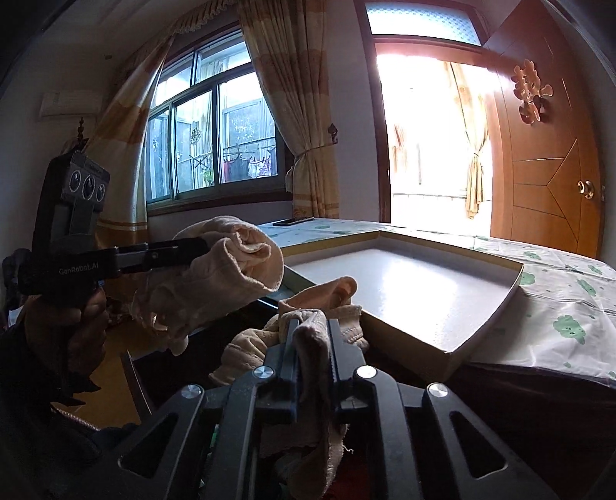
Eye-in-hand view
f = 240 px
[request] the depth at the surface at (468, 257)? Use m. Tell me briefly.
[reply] From where the picture was taken, the surface at (468, 257) is about 0.302 metres away.
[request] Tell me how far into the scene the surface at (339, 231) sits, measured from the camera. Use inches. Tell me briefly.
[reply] The surface at (339, 231) is at a depth of 24.6 inches.
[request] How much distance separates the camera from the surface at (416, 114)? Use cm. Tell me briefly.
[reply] The camera sees the surface at (416, 114) at a depth of 211.5 centimetres.
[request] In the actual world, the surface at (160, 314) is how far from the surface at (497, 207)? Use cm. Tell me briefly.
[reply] The surface at (160, 314) and the surface at (497, 207) are 163.2 centimetres apart.
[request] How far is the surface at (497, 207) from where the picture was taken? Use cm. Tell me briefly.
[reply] From where the picture was taken, the surface at (497, 207) is about 109.7 centimetres away.
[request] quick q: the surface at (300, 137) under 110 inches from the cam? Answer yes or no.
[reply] yes
